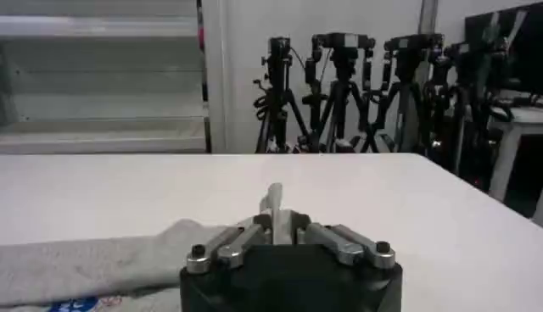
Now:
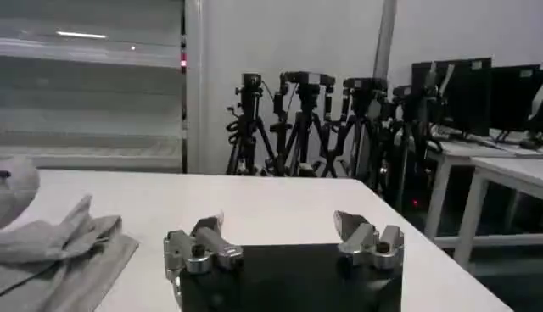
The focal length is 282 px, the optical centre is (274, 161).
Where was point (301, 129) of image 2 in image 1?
[337, 100]
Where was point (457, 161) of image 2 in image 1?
[528, 129]
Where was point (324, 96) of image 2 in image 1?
[363, 61]
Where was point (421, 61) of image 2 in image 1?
[476, 14]
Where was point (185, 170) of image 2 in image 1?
[210, 151]
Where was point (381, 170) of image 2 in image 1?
[434, 144]
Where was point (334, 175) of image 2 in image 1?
[376, 151]
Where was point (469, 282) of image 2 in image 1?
out of view
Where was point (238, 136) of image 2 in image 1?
[267, 111]
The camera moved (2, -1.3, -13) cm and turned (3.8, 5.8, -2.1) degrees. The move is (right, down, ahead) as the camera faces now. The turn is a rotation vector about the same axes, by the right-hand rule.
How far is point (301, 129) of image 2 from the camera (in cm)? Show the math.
Match in image 1: (337, 100)
Lens distortion: small
Without the rotation = (337, 100) rotated by (-3.8, -5.8, 2.1) degrees = (309, 122)
Shift in x = 309 - 301 = 8 px, too small to triangulate
Estimated depth ~ 126.6 cm
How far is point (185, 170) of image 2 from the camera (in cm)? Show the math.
Match in image 1: (210, 151)
Lens distortion: small
Without the rotation = (210, 151) rotated by (-3.8, -5.8, 2.1) degrees = (179, 167)
Shift in x = 179 - 185 = -6 px, too small to triangulate
Estimated depth ~ 96.3 cm
